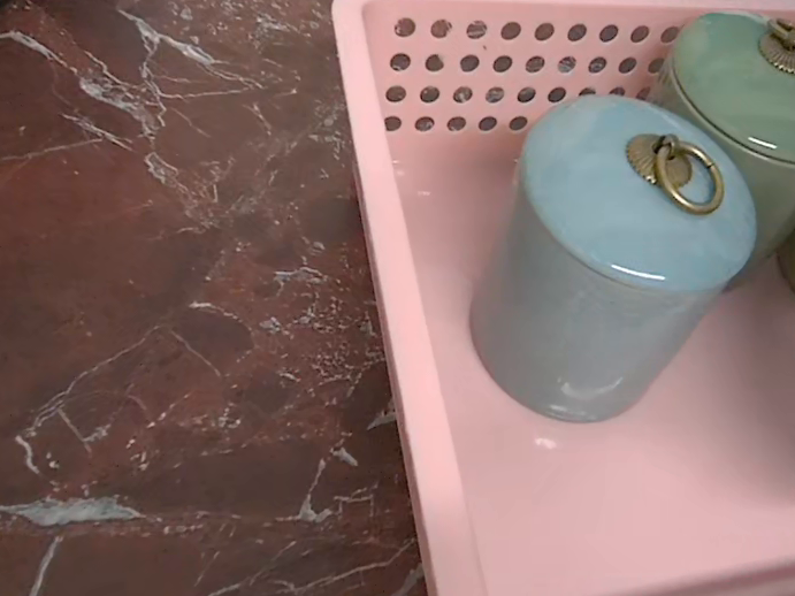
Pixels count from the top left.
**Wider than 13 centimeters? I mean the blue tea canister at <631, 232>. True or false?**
False

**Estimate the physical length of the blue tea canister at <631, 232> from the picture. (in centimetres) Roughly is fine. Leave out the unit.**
11

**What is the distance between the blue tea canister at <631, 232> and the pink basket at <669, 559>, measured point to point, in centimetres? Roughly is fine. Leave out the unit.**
12

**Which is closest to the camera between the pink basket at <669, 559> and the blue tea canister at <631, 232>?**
blue tea canister

